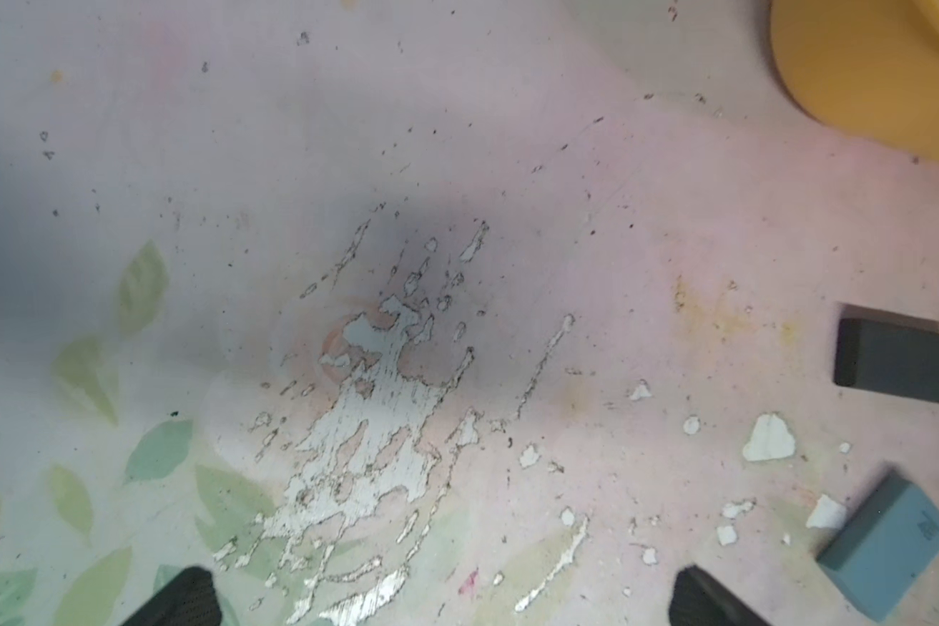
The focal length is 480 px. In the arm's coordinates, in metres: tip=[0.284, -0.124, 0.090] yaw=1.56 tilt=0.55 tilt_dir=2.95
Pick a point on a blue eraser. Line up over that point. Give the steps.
Blue eraser: pixel (888, 543)
Spot straight below the gripper: (426, 453)
Error right in the image ~ 0.169 m
Error up in the image ~ -0.031 m
Image right, in the arm's axes = (cos(yaw), sin(yaw)) = (cos(1.56), sin(1.56)) = (0.011, 1.000)
Image up, in the arm's axes = (-sin(yaw), cos(yaw)) = (-1.000, 0.011)
Move = error right * image right + error up * image up = 0.169 * (0.011, 1.000) + (-0.031) * (-1.000, 0.011) = (0.033, 0.169) m
Target = tip + move = (0.284, -0.124) + (0.033, 0.169) = (0.317, 0.045) m
Distance to move = sqrt(0.033**2 + 0.169**2) = 0.172 m
Lined up before moving (within 0.02 m)? 0.172 >= 0.02, so no
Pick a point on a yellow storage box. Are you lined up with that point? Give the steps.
Yellow storage box: pixel (888, 63)
Spot straight below the gripper: (426, 453)
Error right in the image ~ 0.137 m
Error up in the image ~ 0.117 m
Image right, in the arm's axes = (cos(yaw), sin(yaw)) = (cos(1.56), sin(1.56)) = (0.011, 1.000)
Image up, in the arm's axes = (-sin(yaw), cos(yaw)) = (-1.000, 0.011)
Move = error right * image right + error up * image up = 0.137 * (0.011, 1.000) + 0.117 * (-1.000, 0.011) = (-0.115, 0.138) m
Target = tip + move = (0.284, -0.124) + (-0.115, 0.138) = (0.169, 0.014) m
Distance to move = sqrt((-0.115)**2 + 0.138**2) = 0.180 m
Lined up (within 0.02 m)? 0.180 >= 0.02, so no
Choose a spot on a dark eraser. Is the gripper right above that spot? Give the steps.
Dark eraser: pixel (888, 358)
Spot straight below the gripper: (426, 453)
Error right in the image ~ 0.173 m
Error up in the image ~ 0.032 m
Image right, in the arm's axes = (cos(yaw), sin(yaw)) = (cos(1.56), sin(1.56)) = (0.011, 1.000)
Image up, in the arm's axes = (-sin(yaw), cos(yaw)) = (-1.000, 0.011)
Move = error right * image right + error up * image up = 0.173 * (0.011, 1.000) + 0.032 * (-1.000, 0.011) = (-0.030, 0.173) m
Target = tip + move = (0.284, -0.124) + (-0.030, 0.173) = (0.254, 0.049) m
Distance to move = sqrt((-0.030)**2 + 0.173**2) = 0.176 m
Lined up (within 0.02 m)? 0.176 >= 0.02, so no
